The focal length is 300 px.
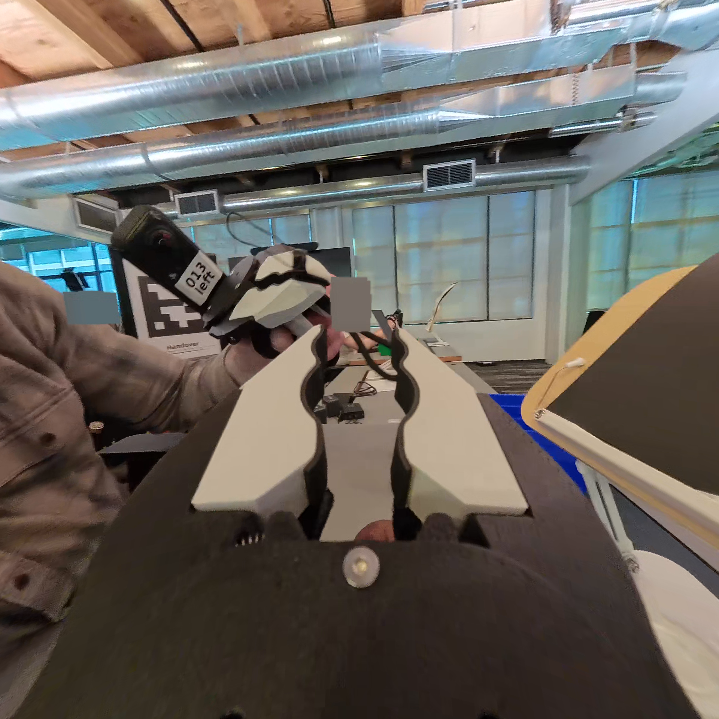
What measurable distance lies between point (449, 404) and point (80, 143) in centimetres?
542.9

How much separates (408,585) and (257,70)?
324.6cm

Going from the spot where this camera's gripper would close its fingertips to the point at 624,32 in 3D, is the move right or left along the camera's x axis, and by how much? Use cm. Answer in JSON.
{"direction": "right", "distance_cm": 184.0}

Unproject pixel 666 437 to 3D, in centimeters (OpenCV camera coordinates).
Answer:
(22.1, 5.6, 21.7)

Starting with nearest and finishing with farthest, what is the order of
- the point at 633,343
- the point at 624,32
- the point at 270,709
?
the point at 270,709
the point at 633,343
the point at 624,32

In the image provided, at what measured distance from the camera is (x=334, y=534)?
0.408 metres

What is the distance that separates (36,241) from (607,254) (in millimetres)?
8783

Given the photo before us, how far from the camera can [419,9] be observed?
2.182 m

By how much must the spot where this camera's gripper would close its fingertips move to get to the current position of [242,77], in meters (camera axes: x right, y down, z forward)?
(-0.906, -2.158, 2.173)

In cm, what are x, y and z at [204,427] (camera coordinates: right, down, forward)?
(-4.1, 1.8, 8.1)

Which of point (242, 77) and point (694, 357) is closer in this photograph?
point (694, 357)

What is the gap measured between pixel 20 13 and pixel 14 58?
598 mm

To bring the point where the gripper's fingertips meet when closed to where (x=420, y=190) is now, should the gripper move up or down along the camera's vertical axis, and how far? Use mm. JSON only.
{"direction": "up", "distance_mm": 2405}

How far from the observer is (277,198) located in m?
4.501

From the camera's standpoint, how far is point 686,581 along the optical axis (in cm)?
30.8

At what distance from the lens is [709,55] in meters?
2.448

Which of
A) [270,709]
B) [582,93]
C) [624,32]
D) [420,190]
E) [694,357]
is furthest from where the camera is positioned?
[420,190]

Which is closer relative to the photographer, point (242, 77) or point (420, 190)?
point (242, 77)

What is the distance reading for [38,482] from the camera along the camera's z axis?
0.317 metres

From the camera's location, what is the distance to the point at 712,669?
0.753 feet

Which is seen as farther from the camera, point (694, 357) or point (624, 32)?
point (624, 32)

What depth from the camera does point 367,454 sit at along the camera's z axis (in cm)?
63.9

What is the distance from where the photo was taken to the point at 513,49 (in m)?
2.170

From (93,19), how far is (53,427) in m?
3.761

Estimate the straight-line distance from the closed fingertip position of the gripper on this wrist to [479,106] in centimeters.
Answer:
370.2

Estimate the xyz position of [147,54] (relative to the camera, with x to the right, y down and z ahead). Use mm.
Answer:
(-1929, -2770, 2743)

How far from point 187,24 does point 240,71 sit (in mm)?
751
